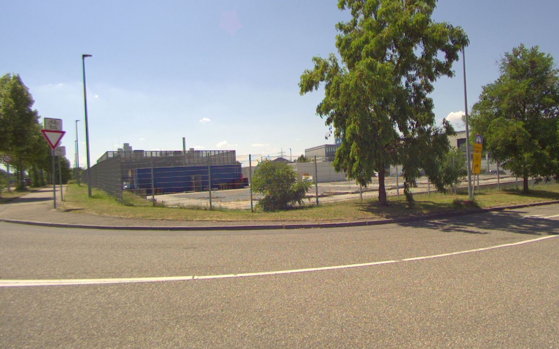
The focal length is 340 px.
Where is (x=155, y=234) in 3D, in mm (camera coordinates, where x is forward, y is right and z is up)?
(9128, -3262, -1509)

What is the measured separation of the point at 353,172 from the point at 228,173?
3207cm

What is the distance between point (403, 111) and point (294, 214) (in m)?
5.28

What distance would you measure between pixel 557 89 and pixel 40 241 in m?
26.3

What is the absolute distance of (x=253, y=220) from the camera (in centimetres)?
1113

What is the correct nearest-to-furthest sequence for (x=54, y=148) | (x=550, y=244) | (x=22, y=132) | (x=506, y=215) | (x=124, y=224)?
(x=550, y=244), (x=124, y=224), (x=506, y=215), (x=54, y=148), (x=22, y=132)

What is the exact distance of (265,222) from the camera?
34.7 ft

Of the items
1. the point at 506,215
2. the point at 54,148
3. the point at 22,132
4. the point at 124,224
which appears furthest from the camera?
the point at 22,132

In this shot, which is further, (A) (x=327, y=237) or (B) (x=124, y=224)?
(B) (x=124, y=224)

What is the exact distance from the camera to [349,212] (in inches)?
485

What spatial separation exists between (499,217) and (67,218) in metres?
15.5

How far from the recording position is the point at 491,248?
7.13 m

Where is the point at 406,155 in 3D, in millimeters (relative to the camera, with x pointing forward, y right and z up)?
(12118, 4661, 677)

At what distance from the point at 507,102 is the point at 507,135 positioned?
6.56 ft

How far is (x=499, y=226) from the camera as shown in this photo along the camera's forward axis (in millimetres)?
10130

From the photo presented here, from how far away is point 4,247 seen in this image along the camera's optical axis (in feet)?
26.4

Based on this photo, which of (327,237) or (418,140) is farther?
(418,140)

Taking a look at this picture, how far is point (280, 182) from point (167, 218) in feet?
14.6

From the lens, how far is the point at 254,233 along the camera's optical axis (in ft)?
30.0

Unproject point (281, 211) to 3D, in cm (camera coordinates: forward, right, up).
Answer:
(1310, 11, -139)

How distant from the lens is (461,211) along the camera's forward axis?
506 inches

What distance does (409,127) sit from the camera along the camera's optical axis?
13961mm

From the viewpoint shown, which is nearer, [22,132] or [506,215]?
[506,215]
